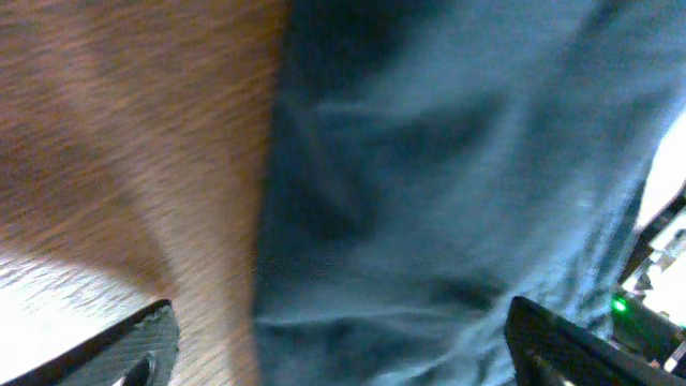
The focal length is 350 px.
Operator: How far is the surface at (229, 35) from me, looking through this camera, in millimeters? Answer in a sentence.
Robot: The surface at (229, 35) appears at a camera distance of 75 millimeters.
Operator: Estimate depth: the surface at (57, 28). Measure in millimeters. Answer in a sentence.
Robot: The z-distance from the camera to the surface at (57, 28) is 60 millimeters.
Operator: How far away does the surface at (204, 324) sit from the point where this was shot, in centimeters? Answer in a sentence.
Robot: The surface at (204, 324) has a depth from the camera of 11.2 centimeters.
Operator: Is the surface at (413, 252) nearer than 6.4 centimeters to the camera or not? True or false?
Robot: false
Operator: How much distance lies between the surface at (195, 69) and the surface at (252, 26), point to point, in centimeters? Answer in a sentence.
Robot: The direct distance between the surface at (195, 69) and the surface at (252, 26) works out to 1.6 centimeters.
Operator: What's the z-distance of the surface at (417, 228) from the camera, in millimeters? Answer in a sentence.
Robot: From the lens, the surface at (417, 228) is about 134 millimeters away.
